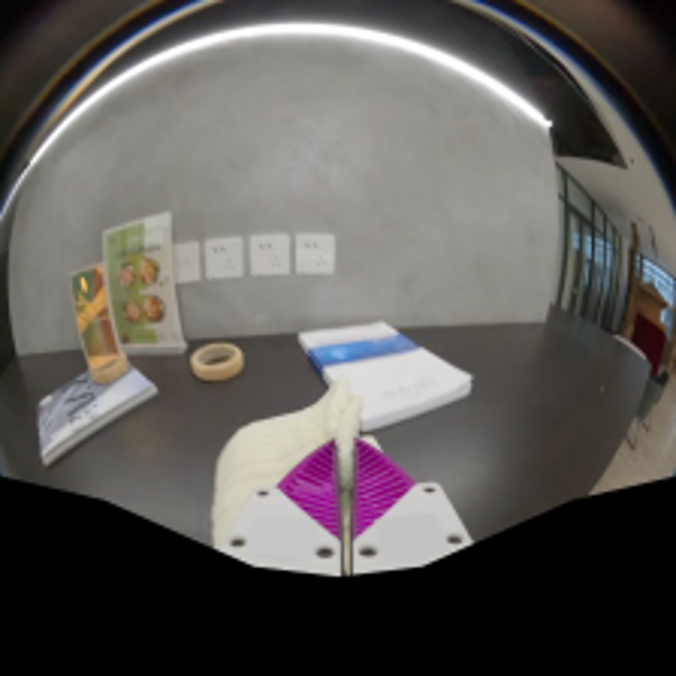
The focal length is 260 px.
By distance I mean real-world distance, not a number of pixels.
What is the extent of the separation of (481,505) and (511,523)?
0.048 m

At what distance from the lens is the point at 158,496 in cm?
19.7

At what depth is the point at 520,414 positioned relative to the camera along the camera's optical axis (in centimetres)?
34.1

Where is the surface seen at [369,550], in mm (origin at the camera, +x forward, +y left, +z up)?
(63, -10, -69)

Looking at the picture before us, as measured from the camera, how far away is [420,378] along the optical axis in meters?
0.417

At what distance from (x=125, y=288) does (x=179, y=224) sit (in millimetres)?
195

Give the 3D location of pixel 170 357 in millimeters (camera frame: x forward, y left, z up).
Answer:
(501, 373, -45)

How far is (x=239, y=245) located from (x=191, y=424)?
0.386 meters

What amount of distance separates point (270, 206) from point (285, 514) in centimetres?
57.3

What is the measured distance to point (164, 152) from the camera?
391 millimetres

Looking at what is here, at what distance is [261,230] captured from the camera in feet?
1.736

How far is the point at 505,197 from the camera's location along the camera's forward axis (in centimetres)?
61.7

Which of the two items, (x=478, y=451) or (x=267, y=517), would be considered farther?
(x=478, y=451)

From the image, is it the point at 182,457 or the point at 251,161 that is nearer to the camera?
the point at 182,457

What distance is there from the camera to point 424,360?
474 millimetres

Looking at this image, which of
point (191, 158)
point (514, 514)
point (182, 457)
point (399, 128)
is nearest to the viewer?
point (514, 514)

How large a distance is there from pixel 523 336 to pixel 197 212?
940mm

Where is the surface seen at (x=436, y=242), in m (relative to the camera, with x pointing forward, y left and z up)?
(0.626, -0.254, 0.246)

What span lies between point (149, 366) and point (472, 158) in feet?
3.242

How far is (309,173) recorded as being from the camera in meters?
0.503

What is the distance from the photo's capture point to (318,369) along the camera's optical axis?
46.7 cm

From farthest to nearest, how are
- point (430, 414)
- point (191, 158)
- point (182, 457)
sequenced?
point (191, 158), point (430, 414), point (182, 457)

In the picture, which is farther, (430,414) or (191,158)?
(191,158)
